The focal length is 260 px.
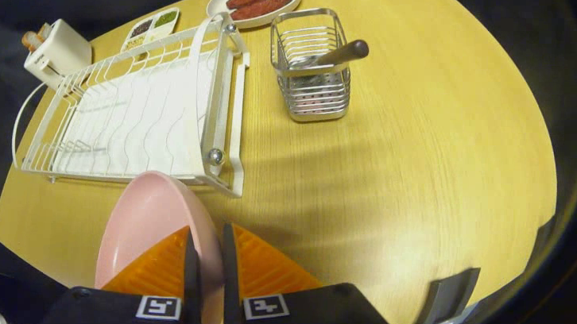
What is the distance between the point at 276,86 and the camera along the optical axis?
12.93 inches

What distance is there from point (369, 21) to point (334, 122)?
216mm

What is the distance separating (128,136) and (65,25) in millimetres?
497

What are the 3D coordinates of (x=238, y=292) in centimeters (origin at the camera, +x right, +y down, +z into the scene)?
(-1.5, 5.8, 8.6)

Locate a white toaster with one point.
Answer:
(57, 54)

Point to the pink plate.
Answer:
(149, 224)

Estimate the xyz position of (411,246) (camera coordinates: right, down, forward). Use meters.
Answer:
(0.124, 0.096, 0.220)

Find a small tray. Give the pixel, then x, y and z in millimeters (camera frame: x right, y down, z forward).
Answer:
(152, 27), at (-303, -360, 467)

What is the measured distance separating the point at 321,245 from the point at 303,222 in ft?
0.109

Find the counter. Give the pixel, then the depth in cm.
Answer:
[415,161], 25.1 cm

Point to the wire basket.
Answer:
(312,73)

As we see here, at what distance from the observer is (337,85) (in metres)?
0.242

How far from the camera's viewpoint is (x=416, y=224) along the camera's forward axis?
22.7 cm

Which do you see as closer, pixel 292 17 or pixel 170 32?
pixel 292 17

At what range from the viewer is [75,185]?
330mm

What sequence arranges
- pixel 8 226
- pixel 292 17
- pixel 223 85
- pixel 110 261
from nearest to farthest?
pixel 110 261 < pixel 292 17 < pixel 223 85 < pixel 8 226

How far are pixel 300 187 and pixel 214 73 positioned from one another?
0.175m

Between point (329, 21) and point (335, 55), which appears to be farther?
point (329, 21)

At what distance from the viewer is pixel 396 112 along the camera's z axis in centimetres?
27.7

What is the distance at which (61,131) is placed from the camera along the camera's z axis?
0.408 meters

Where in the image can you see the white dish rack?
(133, 117)

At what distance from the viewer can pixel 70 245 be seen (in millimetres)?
281

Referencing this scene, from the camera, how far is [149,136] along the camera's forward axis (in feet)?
1.076
